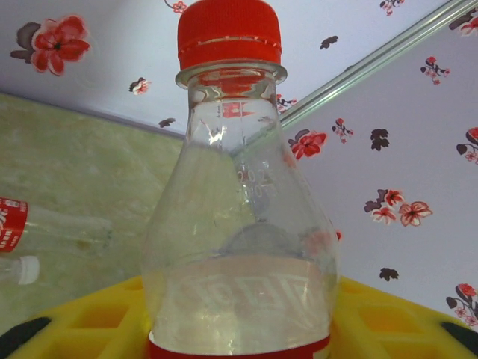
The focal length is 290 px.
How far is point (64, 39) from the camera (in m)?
0.429
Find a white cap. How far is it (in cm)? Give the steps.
Position in the image: (28, 262)
Endpoints: (28, 283), (30, 255)
Span in pixels = √((30 − 28)² + (283 − 255)²) = 28 px
True span ≈ 3.1 cm
Distance from the camera = focal length × true span / span in pixels = 290 × 3.1 / 28 = 32.1 cm
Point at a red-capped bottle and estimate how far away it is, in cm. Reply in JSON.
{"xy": [240, 250], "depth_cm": 6.8}
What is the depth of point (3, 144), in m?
0.418
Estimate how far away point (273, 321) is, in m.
0.065
